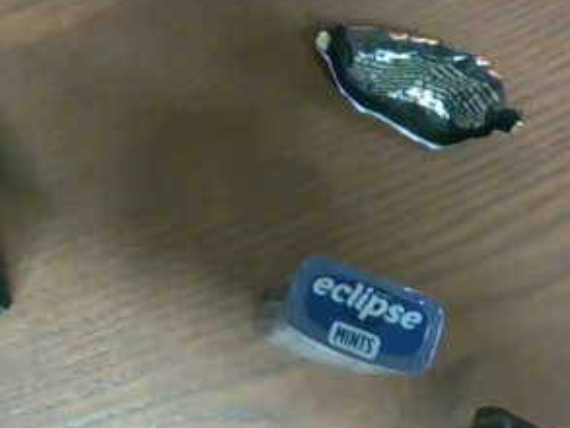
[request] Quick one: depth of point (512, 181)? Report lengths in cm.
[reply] ~27.1 centimeters
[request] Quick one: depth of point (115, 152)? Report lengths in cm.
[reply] ~25.0 centimeters
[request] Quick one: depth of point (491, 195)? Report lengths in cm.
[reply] ~26.8 centimeters
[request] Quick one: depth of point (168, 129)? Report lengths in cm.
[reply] ~25.6 centimeters
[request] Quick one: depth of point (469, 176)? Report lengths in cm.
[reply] ~26.9 centimeters
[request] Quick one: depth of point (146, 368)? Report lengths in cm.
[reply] ~23.3 centimeters
